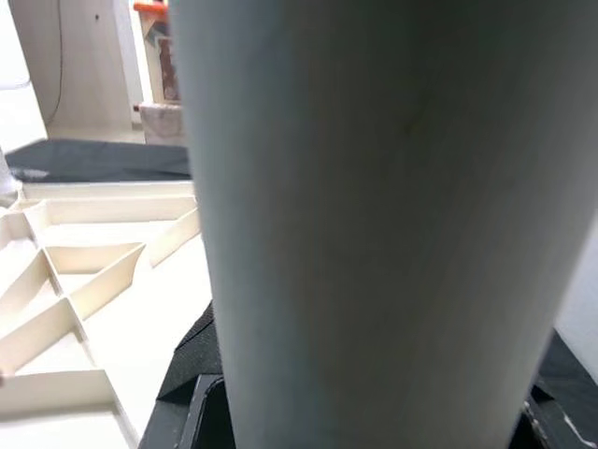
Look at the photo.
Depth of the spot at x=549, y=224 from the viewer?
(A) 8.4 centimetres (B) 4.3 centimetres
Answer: (B) 4.3 centimetres
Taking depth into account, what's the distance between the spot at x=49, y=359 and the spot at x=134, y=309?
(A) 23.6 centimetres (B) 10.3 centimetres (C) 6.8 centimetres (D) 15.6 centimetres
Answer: (C) 6.8 centimetres
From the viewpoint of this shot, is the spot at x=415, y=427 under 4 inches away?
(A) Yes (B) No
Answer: (A) Yes
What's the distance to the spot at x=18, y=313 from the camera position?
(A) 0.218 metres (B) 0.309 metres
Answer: (B) 0.309 metres
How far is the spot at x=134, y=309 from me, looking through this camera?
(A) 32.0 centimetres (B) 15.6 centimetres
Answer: (A) 32.0 centimetres
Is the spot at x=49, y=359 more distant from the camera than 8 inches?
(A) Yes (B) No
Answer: (A) Yes
